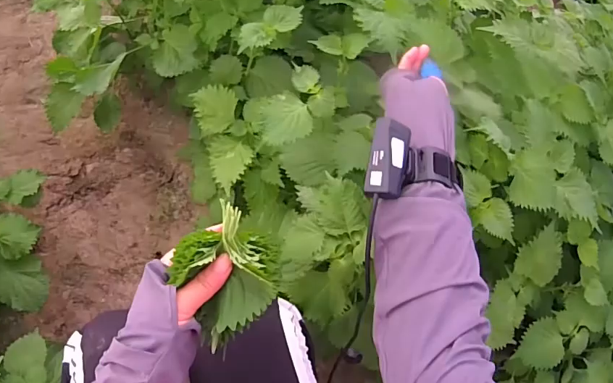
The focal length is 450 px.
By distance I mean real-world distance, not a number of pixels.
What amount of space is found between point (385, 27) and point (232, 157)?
0.28 m

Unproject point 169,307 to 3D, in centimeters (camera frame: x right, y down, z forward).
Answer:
(-10.1, 8.9, 32.0)

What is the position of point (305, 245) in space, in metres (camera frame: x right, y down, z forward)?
(-0.001, 0.060, 0.506)

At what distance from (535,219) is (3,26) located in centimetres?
132.1

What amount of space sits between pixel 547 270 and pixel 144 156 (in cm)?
80.5

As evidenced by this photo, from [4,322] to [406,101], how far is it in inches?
31.74

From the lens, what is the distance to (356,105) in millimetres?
656

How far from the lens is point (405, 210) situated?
405 millimetres

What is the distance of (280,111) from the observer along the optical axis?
0.54 meters

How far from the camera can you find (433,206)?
0.39 m

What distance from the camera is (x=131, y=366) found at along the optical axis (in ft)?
0.98

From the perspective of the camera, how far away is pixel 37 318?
72.6 cm

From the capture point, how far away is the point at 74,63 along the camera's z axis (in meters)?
0.71

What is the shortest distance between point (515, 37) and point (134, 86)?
2.635 feet

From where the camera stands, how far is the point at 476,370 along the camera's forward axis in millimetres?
296

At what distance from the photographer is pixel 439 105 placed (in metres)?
0.46

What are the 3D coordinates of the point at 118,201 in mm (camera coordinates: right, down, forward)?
(-392, 20, 881)
